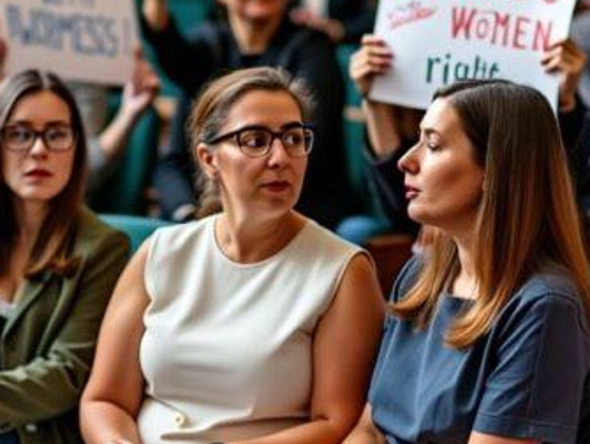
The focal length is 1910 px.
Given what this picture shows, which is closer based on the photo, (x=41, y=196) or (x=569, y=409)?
(x=569, y=409)

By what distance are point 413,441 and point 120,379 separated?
0.64 m

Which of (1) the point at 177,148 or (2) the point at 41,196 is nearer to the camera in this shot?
(2) the point at 41,196

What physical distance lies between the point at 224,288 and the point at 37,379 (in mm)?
390

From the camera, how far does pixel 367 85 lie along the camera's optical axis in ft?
12.9

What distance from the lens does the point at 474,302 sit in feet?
9.23

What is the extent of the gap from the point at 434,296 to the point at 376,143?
1.16 meters

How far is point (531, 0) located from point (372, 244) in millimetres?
691

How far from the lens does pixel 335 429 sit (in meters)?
3.08

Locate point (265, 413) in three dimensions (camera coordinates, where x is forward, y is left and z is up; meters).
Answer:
(3.15, 0.05, -0.31)

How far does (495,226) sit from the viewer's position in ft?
9.18

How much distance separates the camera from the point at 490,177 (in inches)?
111

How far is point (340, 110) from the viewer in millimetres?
4710

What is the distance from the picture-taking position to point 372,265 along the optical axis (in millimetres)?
3201

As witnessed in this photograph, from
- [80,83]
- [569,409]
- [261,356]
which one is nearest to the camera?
[569,409]

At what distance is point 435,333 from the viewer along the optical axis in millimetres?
2854

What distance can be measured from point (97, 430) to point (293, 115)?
62 cm

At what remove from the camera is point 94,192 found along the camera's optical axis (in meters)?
4.88

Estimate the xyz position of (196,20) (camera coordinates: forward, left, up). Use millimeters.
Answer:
(6618, 341, 697)

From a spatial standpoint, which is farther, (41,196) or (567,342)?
(41,196)

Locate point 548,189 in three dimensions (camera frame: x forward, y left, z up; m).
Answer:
(2.82, -0.37, 0.05)

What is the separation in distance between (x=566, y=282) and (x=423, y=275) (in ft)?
0.96

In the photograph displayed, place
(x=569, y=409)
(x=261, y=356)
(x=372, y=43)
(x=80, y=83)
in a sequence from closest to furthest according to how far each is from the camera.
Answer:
(x=569, y=409)
(x=261, y=356)
(x=372, y=43)
(x=80, y=83)
